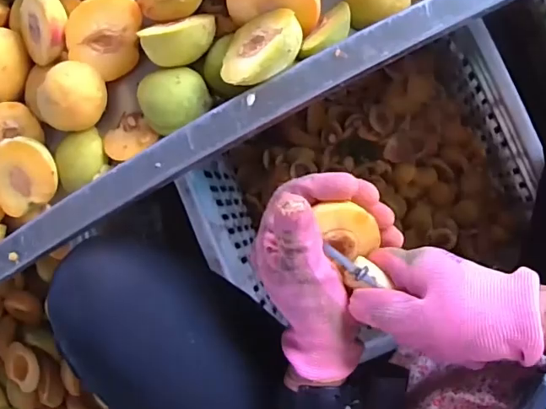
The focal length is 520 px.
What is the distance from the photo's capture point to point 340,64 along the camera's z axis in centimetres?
34.1

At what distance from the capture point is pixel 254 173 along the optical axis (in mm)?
712

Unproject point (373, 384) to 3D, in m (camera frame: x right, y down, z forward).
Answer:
(0.070, 0.140, 0.381)

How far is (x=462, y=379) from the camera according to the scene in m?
0.366

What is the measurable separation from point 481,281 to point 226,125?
20.1 cm

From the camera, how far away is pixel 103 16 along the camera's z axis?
380 millimetres

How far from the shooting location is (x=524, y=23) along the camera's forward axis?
631 millimetres

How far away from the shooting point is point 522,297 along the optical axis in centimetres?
29.8

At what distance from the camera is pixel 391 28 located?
0.336 meters

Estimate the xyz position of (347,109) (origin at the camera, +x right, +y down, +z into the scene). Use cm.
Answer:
(9.8, -12.7, 68.0)

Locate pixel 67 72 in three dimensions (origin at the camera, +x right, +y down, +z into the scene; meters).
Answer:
(-0.166, -0.095, 0.378)

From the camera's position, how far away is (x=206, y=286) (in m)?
0.449

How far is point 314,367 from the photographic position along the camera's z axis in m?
0.362
